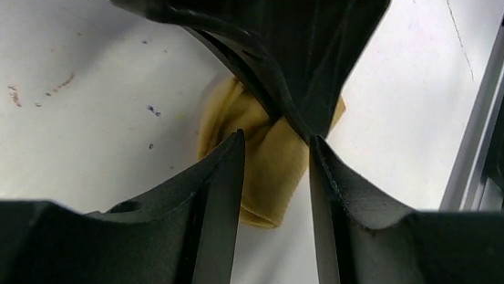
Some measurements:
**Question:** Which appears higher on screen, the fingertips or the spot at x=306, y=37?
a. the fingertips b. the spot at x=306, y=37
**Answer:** b

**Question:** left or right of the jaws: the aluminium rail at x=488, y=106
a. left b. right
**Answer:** b

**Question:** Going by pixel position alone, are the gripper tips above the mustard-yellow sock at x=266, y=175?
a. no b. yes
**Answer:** b

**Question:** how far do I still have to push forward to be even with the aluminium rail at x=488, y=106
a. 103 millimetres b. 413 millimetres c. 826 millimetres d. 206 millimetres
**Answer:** a

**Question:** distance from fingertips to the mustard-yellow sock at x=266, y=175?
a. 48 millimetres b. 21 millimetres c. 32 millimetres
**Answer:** b

